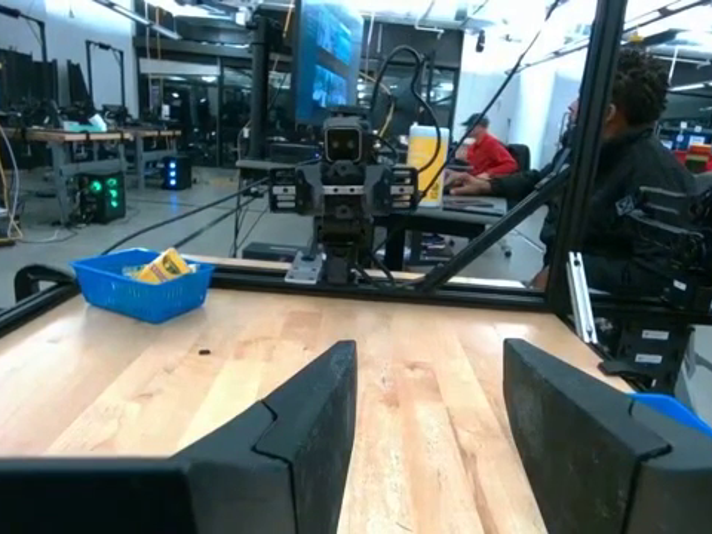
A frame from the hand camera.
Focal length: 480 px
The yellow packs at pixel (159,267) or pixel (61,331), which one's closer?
Pixel (61,331).
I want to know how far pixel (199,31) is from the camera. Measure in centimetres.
Roughly 463.0 centimetres.
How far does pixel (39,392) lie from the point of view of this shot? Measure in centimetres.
Roughly 44.4 centimetres.
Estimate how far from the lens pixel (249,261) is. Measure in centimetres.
Roughly 85.0 centimetres.
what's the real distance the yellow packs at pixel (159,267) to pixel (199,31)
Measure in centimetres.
Roughly 471.2 centimetres.
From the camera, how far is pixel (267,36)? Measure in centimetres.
Roughly 132.4 centimetres.
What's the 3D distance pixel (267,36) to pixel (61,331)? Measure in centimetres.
Roughly 103.8 centimetres.
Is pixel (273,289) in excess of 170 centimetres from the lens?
No.
